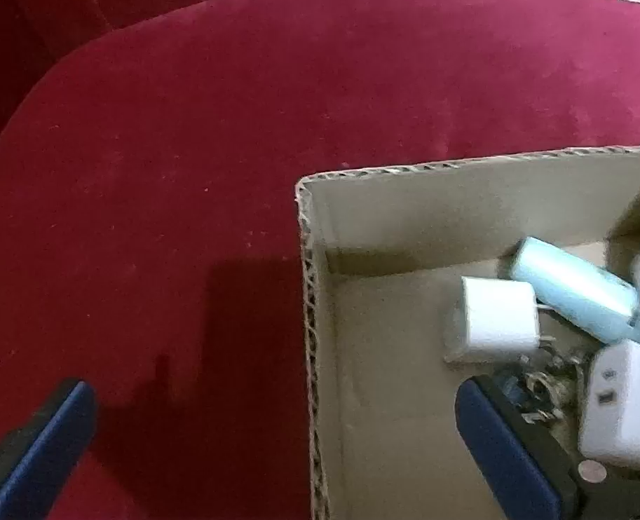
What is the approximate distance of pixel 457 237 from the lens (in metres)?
0.16

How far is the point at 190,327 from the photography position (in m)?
0.18

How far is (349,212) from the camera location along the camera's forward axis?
142 millimetres

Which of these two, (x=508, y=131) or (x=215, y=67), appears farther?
(x=215, y=67)

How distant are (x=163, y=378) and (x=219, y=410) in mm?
30

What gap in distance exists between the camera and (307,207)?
0.12 metres

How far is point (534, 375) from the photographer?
0.14 metres

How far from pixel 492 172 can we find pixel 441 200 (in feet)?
0.07

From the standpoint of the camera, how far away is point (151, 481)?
0.489 feet

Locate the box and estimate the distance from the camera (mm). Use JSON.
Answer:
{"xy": [315, 332], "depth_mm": 106}

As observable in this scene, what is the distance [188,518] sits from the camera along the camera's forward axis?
141mm

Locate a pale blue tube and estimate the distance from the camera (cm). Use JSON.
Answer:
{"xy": [574, 295], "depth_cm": 14.5}

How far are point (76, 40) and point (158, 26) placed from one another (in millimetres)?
121

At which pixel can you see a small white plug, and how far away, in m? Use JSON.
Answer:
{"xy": [493, 321], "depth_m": 0.138}

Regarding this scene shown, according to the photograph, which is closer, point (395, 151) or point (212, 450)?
point (212, 450)

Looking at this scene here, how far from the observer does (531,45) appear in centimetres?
24.0

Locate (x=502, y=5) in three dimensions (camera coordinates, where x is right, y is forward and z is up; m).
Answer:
(0.145, 0.265, 0.190)

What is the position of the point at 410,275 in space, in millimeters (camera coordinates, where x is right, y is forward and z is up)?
(38, 178, -6)

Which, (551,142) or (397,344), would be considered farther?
(551,142)

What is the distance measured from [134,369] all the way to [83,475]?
0.06 m
